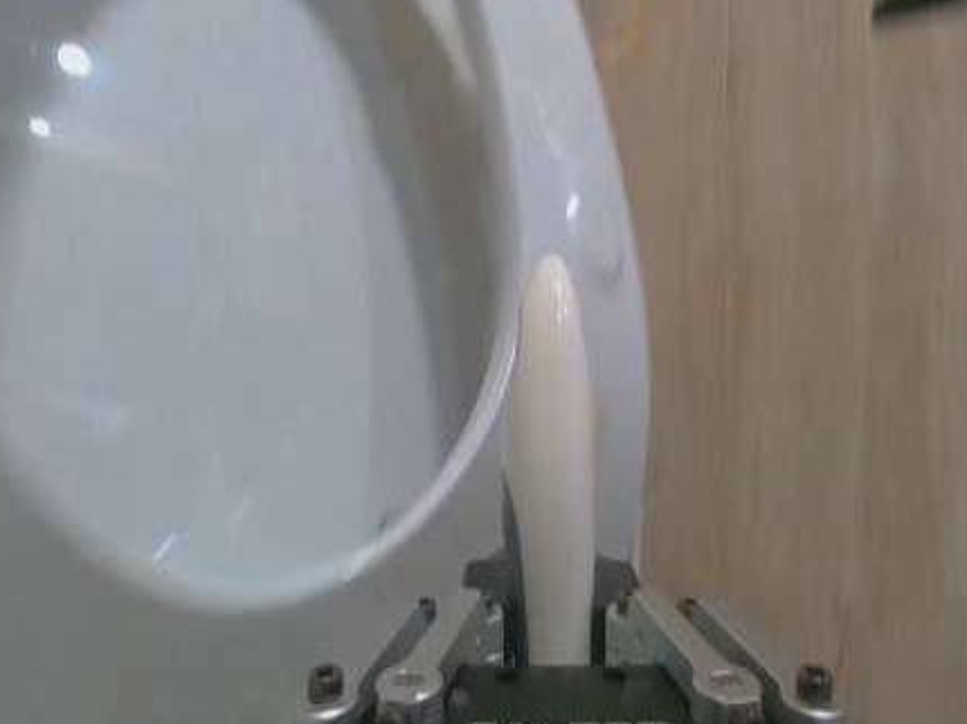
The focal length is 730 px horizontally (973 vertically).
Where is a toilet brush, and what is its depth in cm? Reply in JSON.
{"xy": [552, 435], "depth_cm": 17.2}
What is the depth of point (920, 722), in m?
0.518
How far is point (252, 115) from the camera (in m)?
0.346
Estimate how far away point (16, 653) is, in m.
0.193
